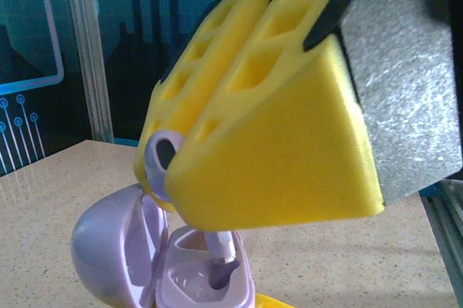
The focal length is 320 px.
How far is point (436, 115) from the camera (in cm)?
6.3
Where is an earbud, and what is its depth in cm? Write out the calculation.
Position in the image: (164, 143)
Edges: (153, 191), (167, 131)
Apparent span = √((167 − 153)² + (191 − 131)²) = 62 px
Physical span ≈ 1.3 cm
Depth = focal length × physical span / apparent span = 320 × 1.3 / 62 = 6.7 cm
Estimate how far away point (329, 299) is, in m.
0.32
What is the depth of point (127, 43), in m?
0.69
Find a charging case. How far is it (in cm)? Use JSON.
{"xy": [140, 254], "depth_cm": 6.9}
